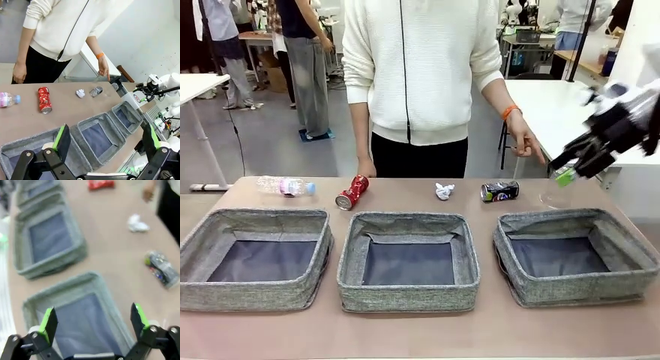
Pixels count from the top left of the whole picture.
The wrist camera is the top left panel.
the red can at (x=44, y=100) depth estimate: 59 cm
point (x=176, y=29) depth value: 274 cm
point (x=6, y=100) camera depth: 45 cm
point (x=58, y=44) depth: 71 cm
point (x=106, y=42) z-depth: 241 cm
